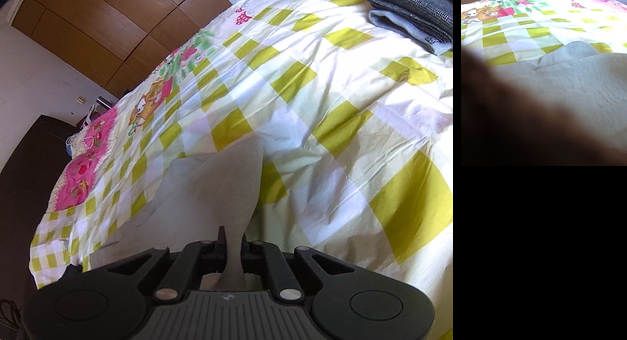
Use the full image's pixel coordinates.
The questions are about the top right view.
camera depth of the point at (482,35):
16 inches.
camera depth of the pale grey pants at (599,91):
7 inches.
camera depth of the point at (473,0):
74 inches.
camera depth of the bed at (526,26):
17 inches.
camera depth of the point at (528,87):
7 inches.
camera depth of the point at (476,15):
24 inches.
